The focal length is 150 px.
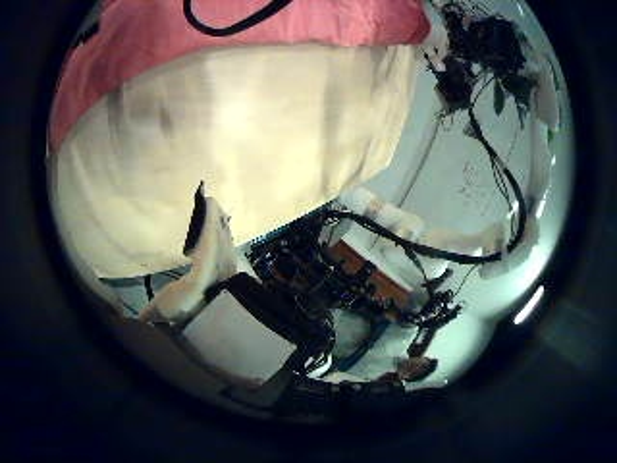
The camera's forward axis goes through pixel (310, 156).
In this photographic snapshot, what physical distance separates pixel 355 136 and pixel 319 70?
0.20 m

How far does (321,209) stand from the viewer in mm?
512

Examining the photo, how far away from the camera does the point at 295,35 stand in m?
0.14

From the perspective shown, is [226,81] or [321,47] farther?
[321,47]

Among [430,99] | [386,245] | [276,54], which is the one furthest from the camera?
[430,99]

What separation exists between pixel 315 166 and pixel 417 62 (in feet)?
2.21

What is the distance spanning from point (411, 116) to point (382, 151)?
0.67 metres

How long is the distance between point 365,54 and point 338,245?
180.8 centimetres

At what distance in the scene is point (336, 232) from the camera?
125.9cm

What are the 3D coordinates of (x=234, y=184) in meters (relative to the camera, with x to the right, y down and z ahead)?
(-0.104, 0.038, 0.182)

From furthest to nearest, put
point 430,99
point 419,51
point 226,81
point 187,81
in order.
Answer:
1. point 430,99
2. point 419,51
3. point 226,81
4. point 187,81

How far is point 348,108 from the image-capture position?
0.28 m

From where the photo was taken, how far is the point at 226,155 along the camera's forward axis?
15.9 centimetres

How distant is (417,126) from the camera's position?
0.93 m

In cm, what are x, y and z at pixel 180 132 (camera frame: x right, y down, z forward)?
(-13.0, -2.4, 11.3)

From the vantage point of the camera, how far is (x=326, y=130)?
0.873 ft

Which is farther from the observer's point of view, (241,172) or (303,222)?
(303,222)

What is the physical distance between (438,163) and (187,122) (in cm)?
131.3

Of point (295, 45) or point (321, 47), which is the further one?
point (321, 47)

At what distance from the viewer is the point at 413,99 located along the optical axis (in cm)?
90.1

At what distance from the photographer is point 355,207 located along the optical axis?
47.8 centimetres

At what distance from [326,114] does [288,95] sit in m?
0.09

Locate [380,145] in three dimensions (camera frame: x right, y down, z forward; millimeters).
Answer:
(258, -39, 506)
